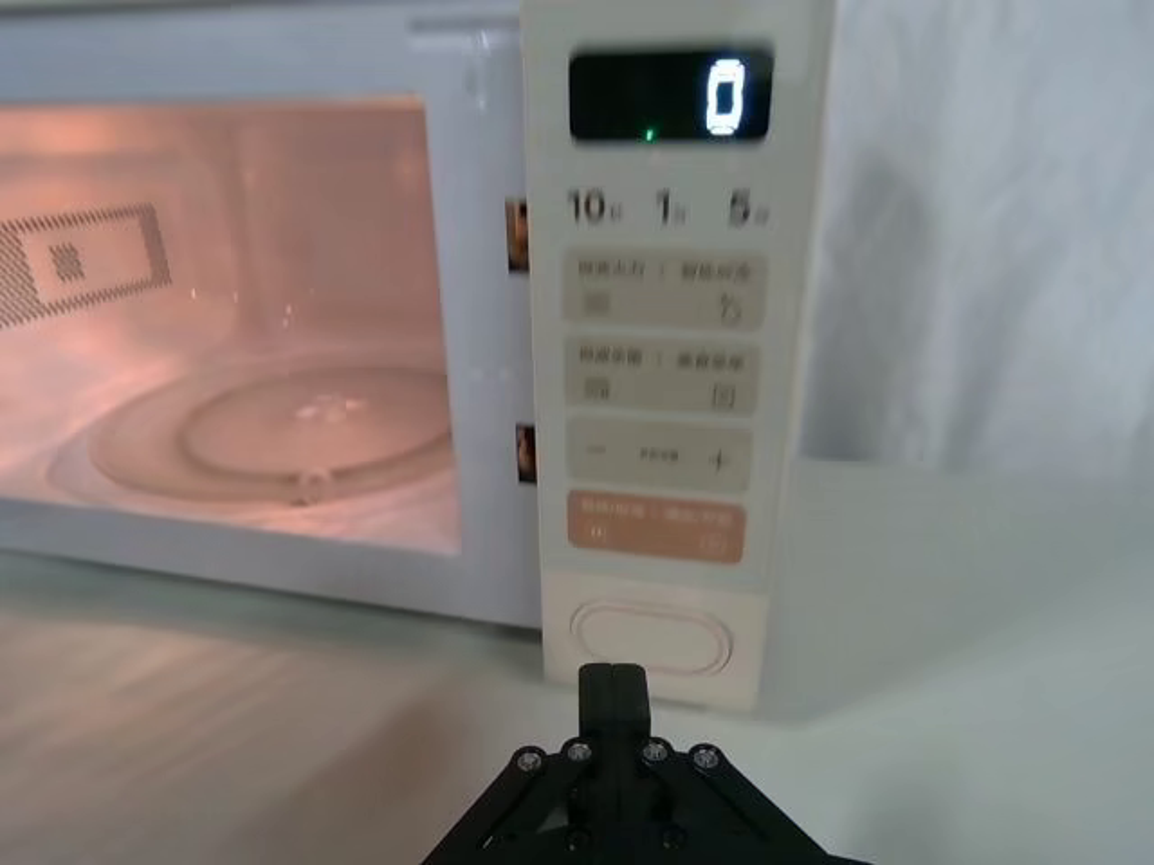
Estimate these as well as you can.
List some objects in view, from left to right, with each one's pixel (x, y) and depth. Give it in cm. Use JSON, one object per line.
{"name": "glass turntable plate", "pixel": [298, 431], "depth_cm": 40.2}
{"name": "white microwave oven", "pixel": [471, 309], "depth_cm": 22.3}

